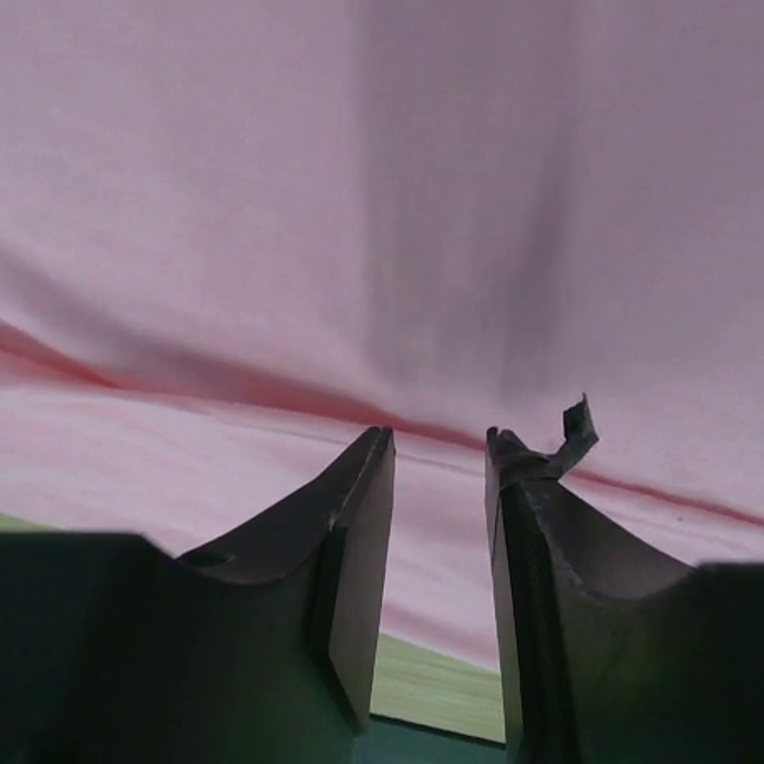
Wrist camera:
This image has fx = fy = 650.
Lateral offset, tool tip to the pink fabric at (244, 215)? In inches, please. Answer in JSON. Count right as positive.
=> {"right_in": -1.7}
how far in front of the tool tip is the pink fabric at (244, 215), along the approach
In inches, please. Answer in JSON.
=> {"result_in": 1.5}
